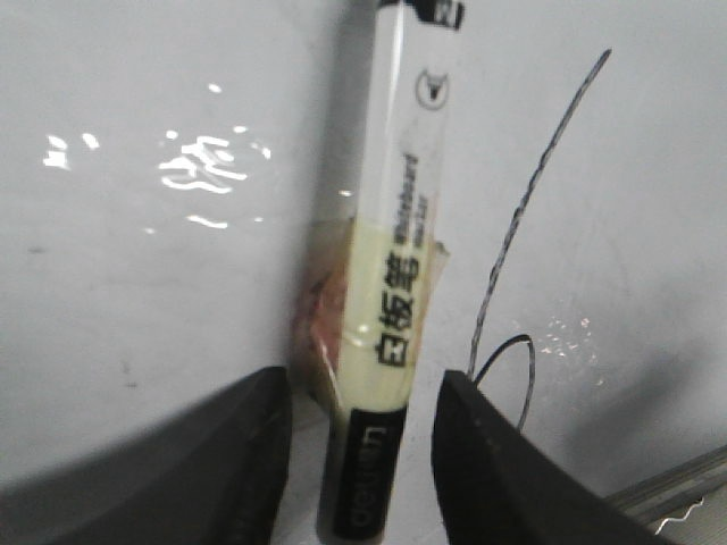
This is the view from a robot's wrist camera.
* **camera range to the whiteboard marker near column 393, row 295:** 10.1 centimetres
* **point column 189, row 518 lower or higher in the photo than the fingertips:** Lower
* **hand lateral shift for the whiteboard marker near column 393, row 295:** Right by 0.6 centimetres
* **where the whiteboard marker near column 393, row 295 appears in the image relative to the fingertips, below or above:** Above
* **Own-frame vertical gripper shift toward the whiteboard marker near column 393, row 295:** Up
